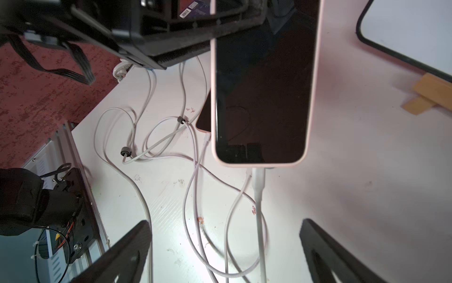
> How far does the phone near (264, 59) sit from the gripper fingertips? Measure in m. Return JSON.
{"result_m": 0.11}
